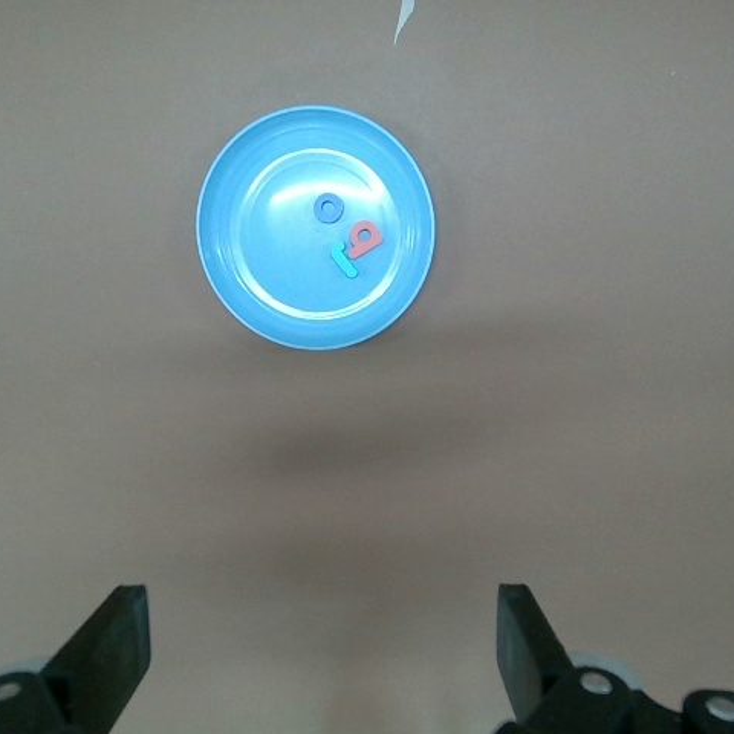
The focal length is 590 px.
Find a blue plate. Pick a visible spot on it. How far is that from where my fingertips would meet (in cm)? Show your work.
Where the fingertips would meet: at (325, 597), depth ≈ 16.4 cm
Blue plate: at (276, 260), depth ≈ 51.8 cm
Ahead = object depth - fingertip depth = 51.8 - 16.4 = 35.4 cm
Right of the fingertips ≈ -6.5 cm
Down from the fingertips ≈ -16.1 cm
Total distance = √(ahead² + right² + down²) = √(35.4² + (-6.5)² + (-16.1)²) = 39.4 cm
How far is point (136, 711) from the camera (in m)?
0.640
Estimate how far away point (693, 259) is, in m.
0.520
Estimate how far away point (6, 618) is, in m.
0.611
